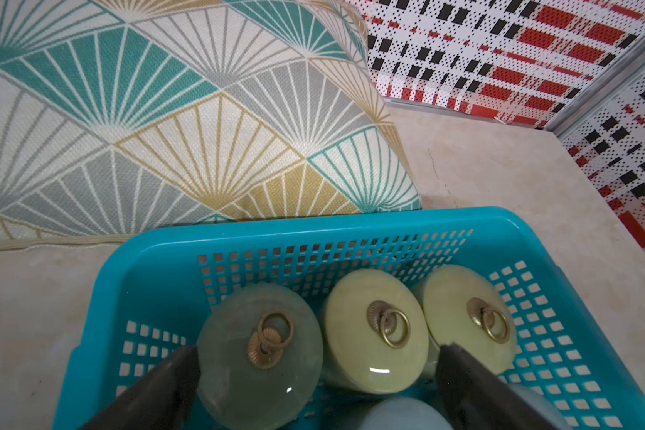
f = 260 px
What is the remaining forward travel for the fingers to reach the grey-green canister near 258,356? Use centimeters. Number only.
3.9

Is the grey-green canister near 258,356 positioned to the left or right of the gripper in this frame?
left

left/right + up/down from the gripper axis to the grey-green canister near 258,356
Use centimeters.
left: 3.4 and down: 5.2

